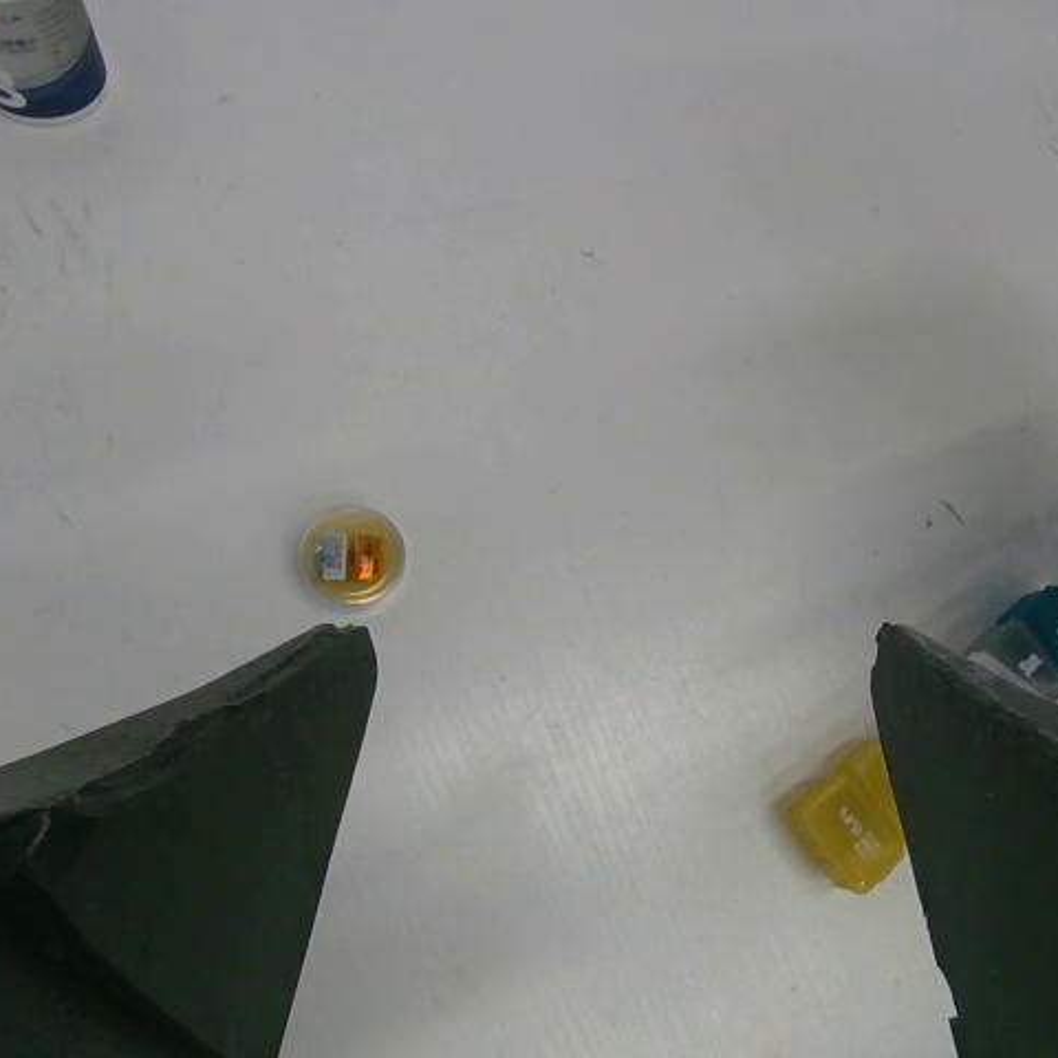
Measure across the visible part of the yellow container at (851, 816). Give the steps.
True size ≈ 4.5 cm
Opposite edges: (820, 773), (896, 867)
Size in the image = √((896 − 820)² + (867 − 773)²) = 121 px
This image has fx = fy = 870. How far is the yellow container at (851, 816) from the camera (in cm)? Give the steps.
Distance = focal length × true size / size in the image = 870 × 4.5 / 121 = 32.4 cm
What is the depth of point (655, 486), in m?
0.384
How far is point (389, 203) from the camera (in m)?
0.389
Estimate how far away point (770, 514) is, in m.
0.395
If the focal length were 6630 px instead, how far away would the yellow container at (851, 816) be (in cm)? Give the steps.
Distance = focal length × true size / size in the image = 6630 × 4.5 / 121 = 246.6 cm
